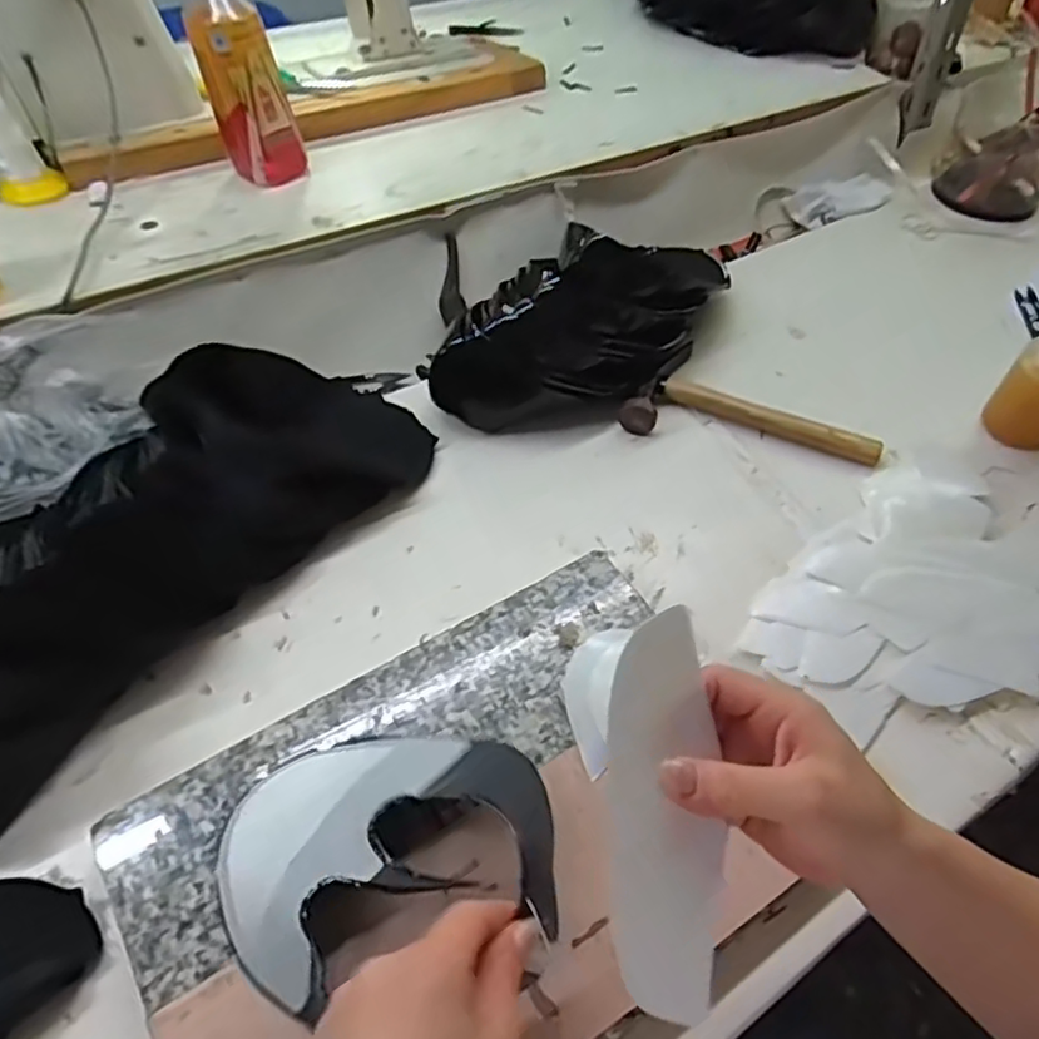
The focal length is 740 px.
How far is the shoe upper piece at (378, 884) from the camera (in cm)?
42.3
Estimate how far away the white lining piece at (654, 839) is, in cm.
30.6
